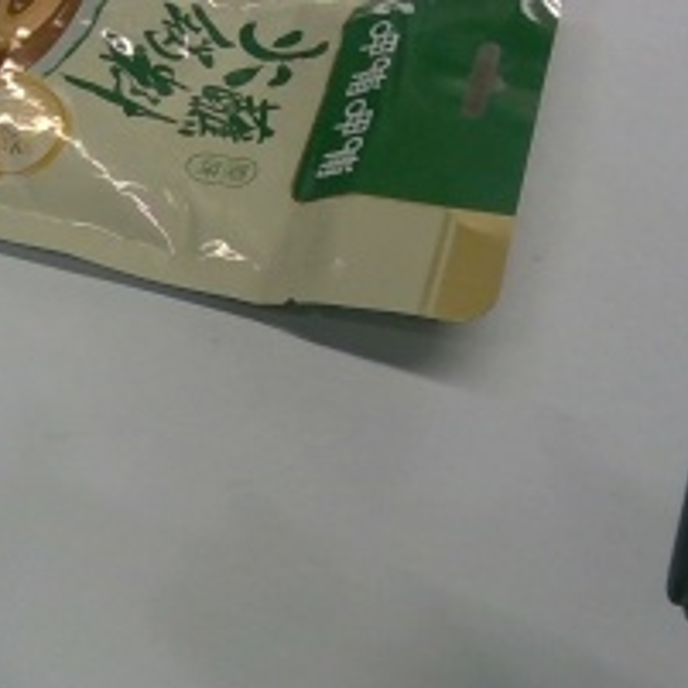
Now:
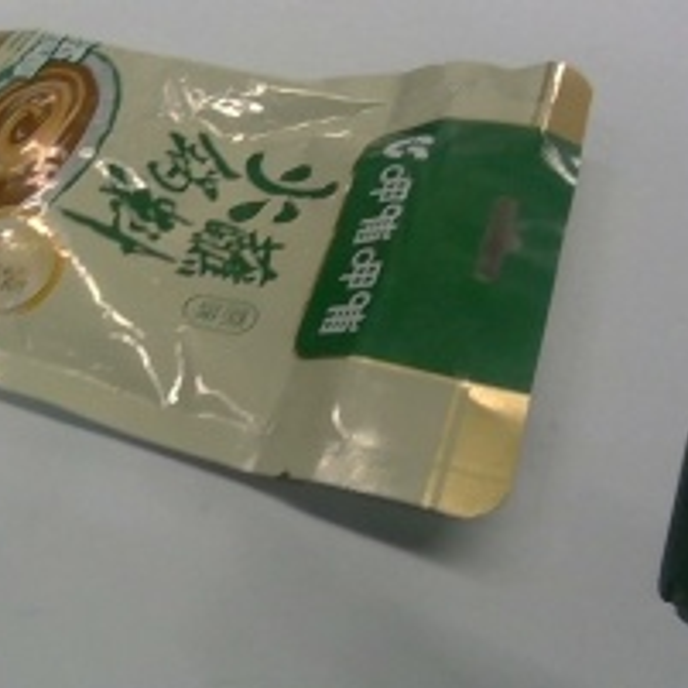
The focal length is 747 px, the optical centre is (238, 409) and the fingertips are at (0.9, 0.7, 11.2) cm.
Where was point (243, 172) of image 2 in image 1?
[236, 41]
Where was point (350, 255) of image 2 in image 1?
[343, 106]
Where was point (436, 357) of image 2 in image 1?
[427, 189]
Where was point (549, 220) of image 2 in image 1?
[531, 60]
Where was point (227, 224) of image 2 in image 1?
[224, 88]
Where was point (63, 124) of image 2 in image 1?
out of view
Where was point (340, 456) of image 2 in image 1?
[340, 283]
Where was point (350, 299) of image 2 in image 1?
[344, 145]
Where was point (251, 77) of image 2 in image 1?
out of view
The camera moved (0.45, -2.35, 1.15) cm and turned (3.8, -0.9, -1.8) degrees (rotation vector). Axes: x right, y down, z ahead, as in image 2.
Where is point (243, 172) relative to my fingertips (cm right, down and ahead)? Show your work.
Match in image 1: (236, 41)
Lens distortion: small
Corrected for the turn = (236, 41) rotated by (-3.8, 0.9, 1.8) degrees = (258, 101)
Disparity in y = 101 − 172 = -71 px
Pixels from centre = 101 − 409 = -308 px
Depth = (focal length × move down − pixels from centre × move ahead) ÷ disparity = (747 × (-2.35) − (-308) × 1.15) ÷ (-71) = (-1755.45 − (-354.2)) ÷ (-71) = -1401.25 ÷ (-71) = 19.7 cm
Right of the camera = (x − centre x) × depth ÷ focal length = (243 − 238) × 19.7 ÷ 747 = 0.1 cm
Down from the camera = (y − centre y) × depth ÷ focal length = (172 − 409) × 19.7 ÷ 747 = -6.3 cm
Offset = (right, down, depth) − fingertips = (0.1, -6.3, 19.7) − (0.9, 0.7, 11.2) = (-0.8, -7.0, 8.5) cm
Between the fingers? no
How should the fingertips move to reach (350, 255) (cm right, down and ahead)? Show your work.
Match in image 1: (343, 106)
Lens distortion: small
Corrected for the turn = (343, 106) rotated by (-3.8, 0.9, 1.8) degrees = (361, 165)
Disparity in y = 165 − 255 = -90 px
Pixels from centre = 165 − 409 = -244 px
Depth = (focal length × move down − pixels from centre × move ahead) ÷ disparity = (747 × (-2.35) − (-244) × 1.15) ÷ (-90) = (-1755.45 − (-280.6)) ÷ (-90) = -1474.85 ÷ (-90) = 16.4 cm
Right of the camera = (x − centre x) × depth ÷ focal length = (350 − 238) × 16.4 ÷ 747 = 2.5 cm
Down from the camera = (y − centre y) × depth ÷ focal length = (255 − 409) × 16.4 ÷ 747 = -3.4 cm
Offset = (right, down, depth) − fingertips = (2.5, -3.4, 16.4) − (0.9, 0.7, 11.2) = (1.6, -4.1, 5.2) cm
Between the fingers? no
